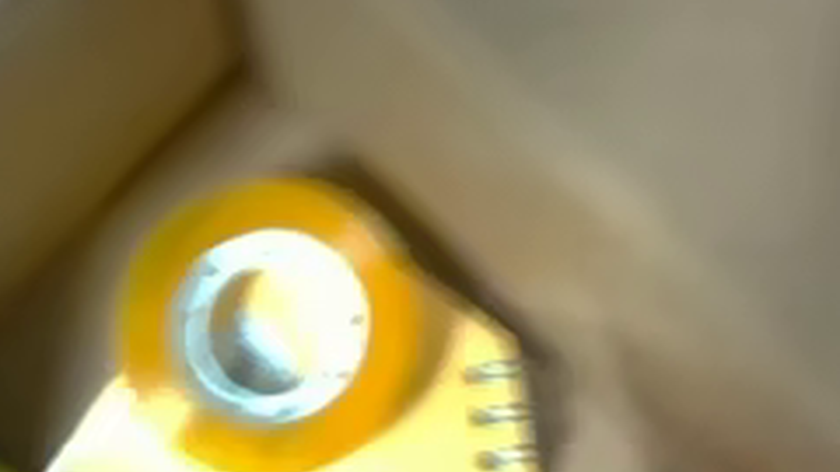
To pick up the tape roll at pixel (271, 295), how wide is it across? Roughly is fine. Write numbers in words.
six centimetres
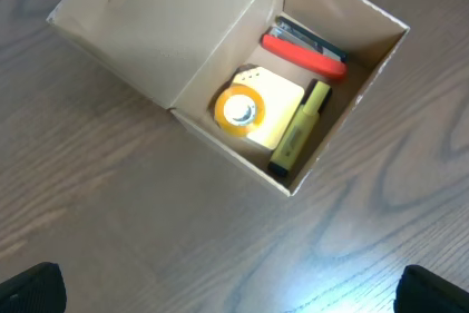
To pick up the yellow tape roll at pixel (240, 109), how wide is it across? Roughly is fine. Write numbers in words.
five centimetres
